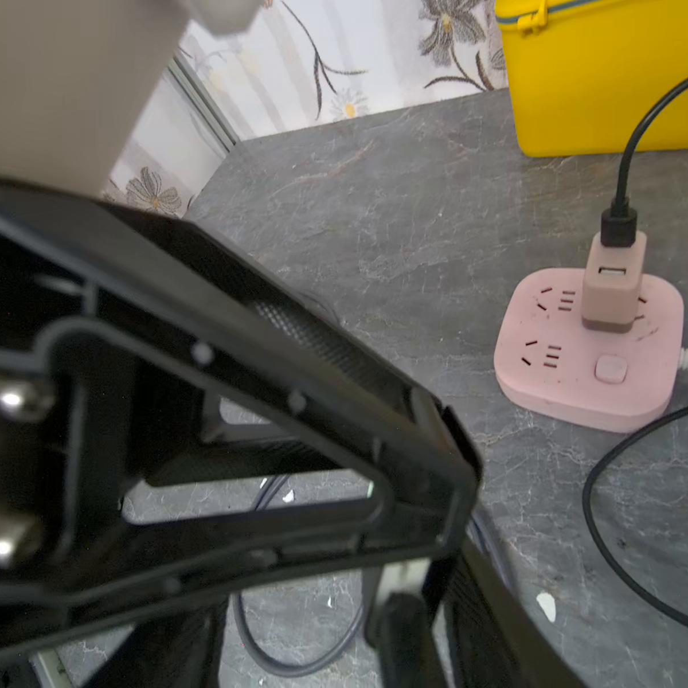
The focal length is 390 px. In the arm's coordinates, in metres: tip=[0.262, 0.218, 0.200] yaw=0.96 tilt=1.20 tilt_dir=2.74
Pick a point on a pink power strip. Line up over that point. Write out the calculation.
Pink power strip: pixel (591, 378)
Where the gripper would land: (329, 555)
Offset right in the image ≈ 0.096 m
Offset up in the image ≈ 0.110 m
Image right, in the arm's axes = (cos(yaw), sin(yaw)) = (cos(0.96), sin(0.96)) = (0.574, 0.819)
Image up, in the arm's axes = (-sin(yaw), cos(yaw)) = (-0.819, 0.574)
Move = offset right × image right + offset up × image up = 0.096 × (0.574, 0.819) + 0.110 × (-0.819, 0.574) = (-0.035, 0.142) m
New position = tip + move = (0.262, 0.218) + (-0.035, 0.142) = (0.227, 0.360) m
Length of the move = √((-0.035)² + 0.142²) = 0.146 m
Lined up already (within 0.02 m)? 0.146 ≥ 0.02, so no
